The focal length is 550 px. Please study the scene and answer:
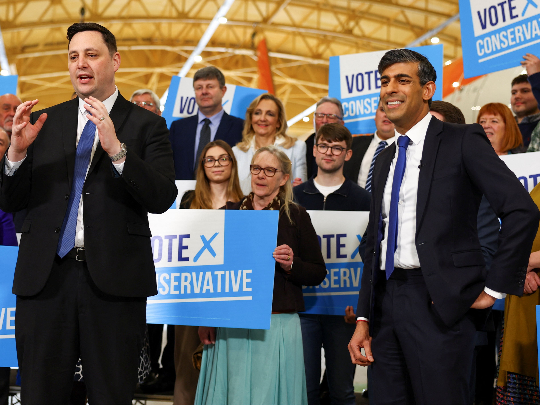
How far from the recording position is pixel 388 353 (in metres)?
1.89

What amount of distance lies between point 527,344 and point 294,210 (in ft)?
4.07

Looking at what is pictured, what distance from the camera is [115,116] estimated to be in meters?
1.84

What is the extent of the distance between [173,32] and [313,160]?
11.7 meters

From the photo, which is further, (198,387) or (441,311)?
(198,387)

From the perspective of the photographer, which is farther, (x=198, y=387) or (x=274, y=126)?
(x=274, y=126)

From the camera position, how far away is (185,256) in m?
2.61

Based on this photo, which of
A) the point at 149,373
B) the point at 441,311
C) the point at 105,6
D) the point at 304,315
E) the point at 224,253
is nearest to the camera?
the point at 441,311

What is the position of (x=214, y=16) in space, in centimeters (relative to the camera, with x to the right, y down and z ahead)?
(-135, -449, 1330)

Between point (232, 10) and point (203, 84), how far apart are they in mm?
10206

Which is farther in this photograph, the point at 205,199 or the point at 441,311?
the point at 205,199

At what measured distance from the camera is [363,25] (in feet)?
46.2

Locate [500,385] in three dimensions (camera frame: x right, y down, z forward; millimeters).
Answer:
(1014, 806, 2418)

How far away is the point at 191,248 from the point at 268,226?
383mm

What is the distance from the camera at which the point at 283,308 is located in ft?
8.89

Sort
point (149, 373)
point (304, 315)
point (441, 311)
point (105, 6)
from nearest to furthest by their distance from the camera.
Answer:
1. point (441, 311)
2. point (304, 315)
3. point (149, 373)
4. point (105, 6)

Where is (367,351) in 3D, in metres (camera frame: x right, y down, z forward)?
(0.35, 0.53, 1.97)

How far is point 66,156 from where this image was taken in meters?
1.79

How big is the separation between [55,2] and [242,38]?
476 centimetres

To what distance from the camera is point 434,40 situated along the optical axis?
13.0 m

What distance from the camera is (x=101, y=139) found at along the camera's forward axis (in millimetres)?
1590

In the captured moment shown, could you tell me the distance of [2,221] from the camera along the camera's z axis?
9.64 feet

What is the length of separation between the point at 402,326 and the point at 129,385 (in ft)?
2.98
